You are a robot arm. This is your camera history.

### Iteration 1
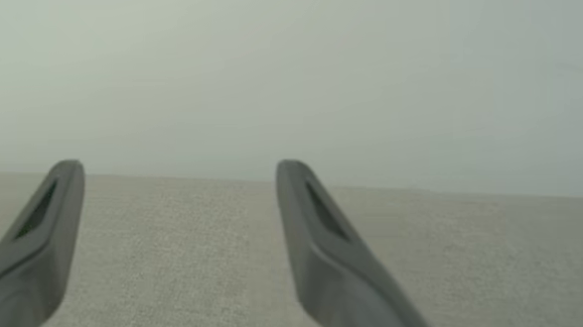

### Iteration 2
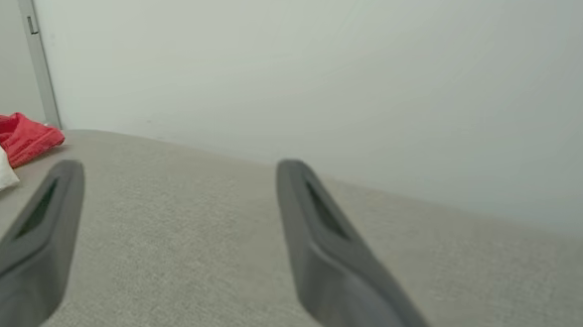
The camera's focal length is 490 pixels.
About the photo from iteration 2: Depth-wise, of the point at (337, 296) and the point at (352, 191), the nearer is the point at (337, 296).
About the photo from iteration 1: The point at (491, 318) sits 32 cm from the camera.
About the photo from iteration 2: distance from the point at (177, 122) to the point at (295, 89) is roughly 24 cm
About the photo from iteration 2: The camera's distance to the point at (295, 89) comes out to 68 cm.
